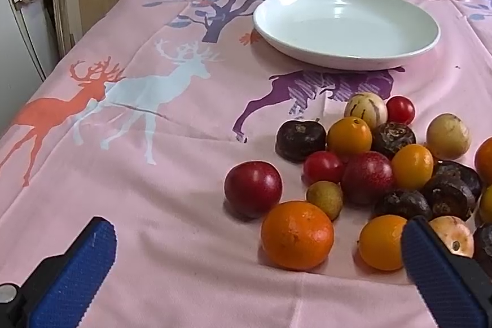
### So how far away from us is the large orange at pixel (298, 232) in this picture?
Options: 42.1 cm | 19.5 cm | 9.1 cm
19.5 cm

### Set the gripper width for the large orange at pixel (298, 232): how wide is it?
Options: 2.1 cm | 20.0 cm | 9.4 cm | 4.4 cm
4.4 cm

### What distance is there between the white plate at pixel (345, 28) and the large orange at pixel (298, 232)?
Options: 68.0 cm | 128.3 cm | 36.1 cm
36.1 cm

